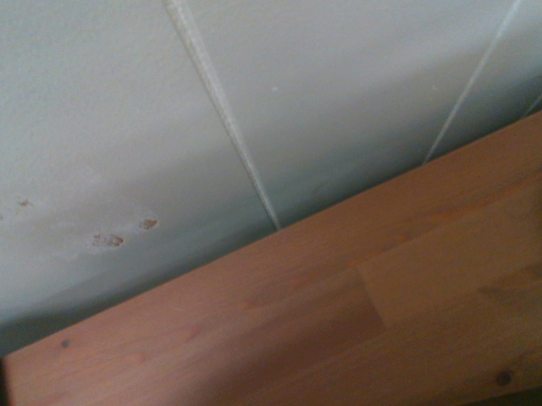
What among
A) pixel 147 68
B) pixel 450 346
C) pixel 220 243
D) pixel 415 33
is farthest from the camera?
pixel 220 243

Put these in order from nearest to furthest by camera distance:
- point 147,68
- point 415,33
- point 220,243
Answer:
point 147,68, point 415,33, point 220,243

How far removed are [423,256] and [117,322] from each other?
0.197m

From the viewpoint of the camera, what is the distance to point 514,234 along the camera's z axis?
32.2 cm

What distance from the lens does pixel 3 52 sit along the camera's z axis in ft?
0.478

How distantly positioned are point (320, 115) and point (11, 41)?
0.539 feet

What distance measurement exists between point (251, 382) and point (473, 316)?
0.139 meters

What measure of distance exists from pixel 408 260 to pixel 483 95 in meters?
0.129

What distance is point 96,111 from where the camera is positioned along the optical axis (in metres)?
0.189

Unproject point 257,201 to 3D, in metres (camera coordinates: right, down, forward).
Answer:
(-0.011, 0.002, 0.367)

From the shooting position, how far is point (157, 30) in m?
0.162

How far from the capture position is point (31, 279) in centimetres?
32.3

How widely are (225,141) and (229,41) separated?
79mm

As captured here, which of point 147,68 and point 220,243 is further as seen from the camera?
point 220,243

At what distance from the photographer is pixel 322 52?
0.215 meters

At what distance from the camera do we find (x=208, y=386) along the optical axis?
313mm

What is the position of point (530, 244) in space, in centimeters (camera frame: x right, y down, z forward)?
(15.9, 2.8, 31.9)

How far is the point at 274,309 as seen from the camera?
32.1 cm

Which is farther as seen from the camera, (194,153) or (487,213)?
(487,213)

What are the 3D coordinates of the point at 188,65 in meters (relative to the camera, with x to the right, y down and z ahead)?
(-0.030, -0.048, 0.186)

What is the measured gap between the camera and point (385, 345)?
12.26 inches

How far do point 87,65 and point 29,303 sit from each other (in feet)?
0.842

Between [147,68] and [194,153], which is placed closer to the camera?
[147,68]
